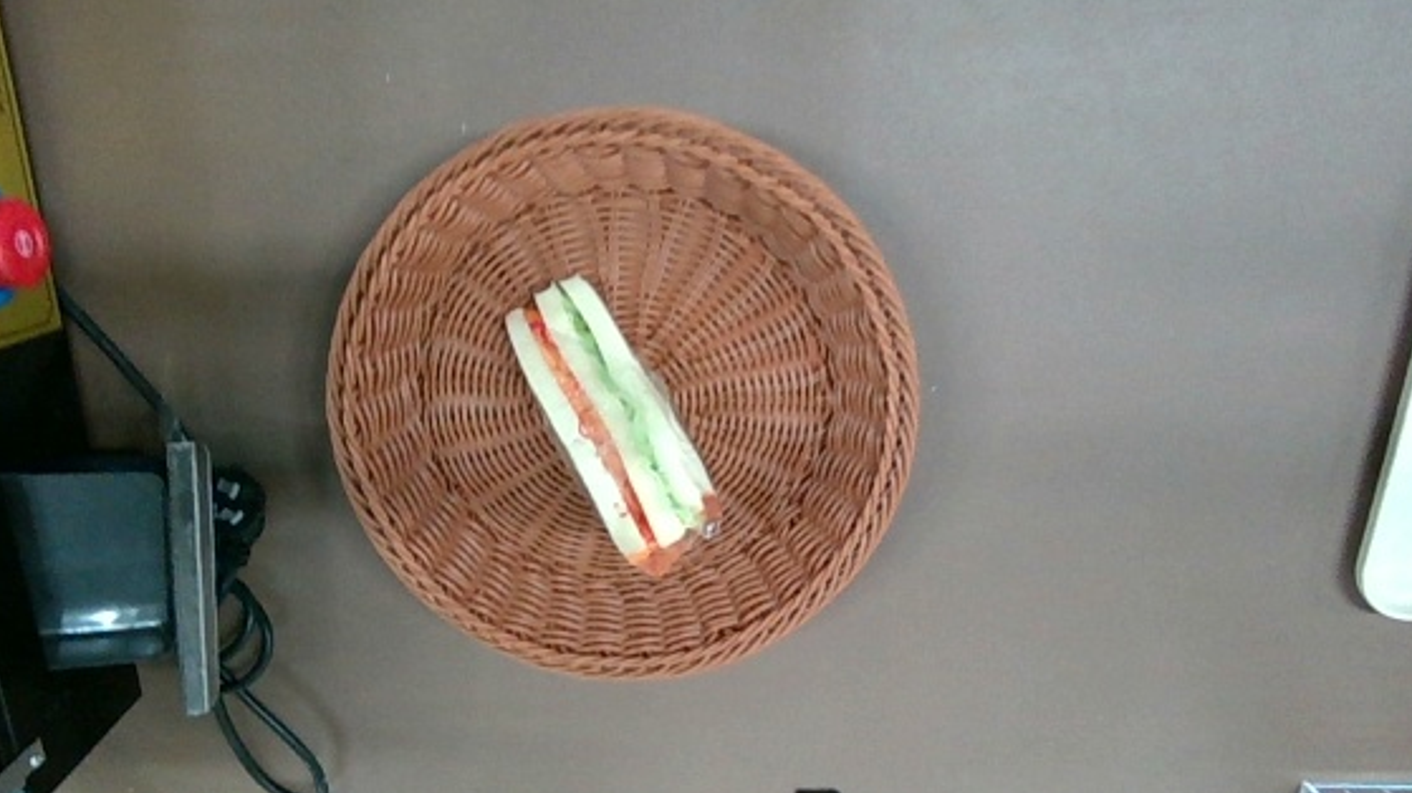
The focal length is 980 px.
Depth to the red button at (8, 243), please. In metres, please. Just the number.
0.454
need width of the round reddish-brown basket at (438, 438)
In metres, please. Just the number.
0.294
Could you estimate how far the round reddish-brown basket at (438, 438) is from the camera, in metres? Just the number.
0.543
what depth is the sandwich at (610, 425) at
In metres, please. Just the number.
0.453
